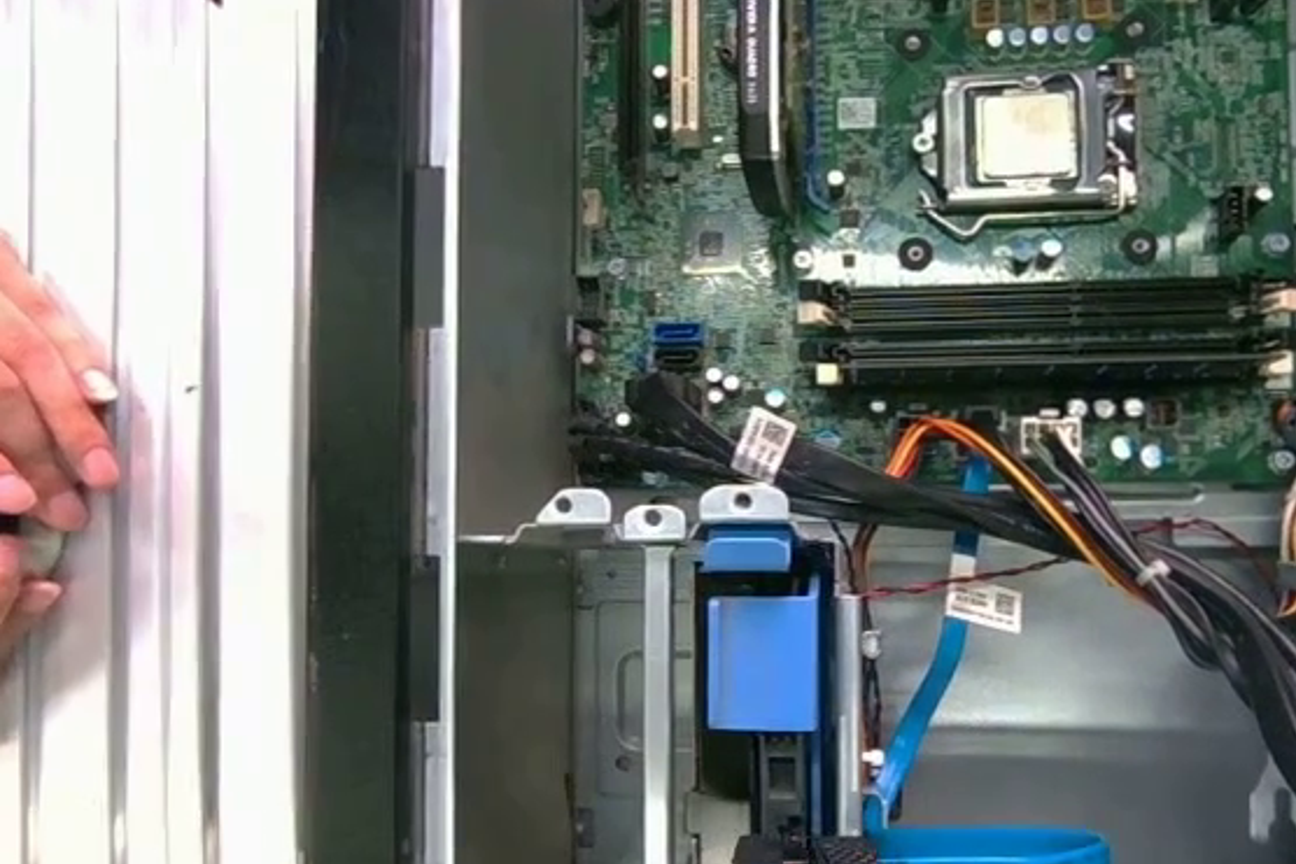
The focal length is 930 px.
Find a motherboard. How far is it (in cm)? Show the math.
Position in the image: (975, 187)
Endpoints: (578, 209), (1291, 221)
Apparent size = sqrt((1291 - 578)^2 + (221 - 209)^2) = 713 px
Physical size ≈ 24.5 cm
Distance = focal length * physical size / apparent size = 930 * 24.5 / 713 = 32.0 cm
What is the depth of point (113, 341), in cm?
38.0
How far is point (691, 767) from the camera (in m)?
0.191
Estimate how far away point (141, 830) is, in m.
0.369
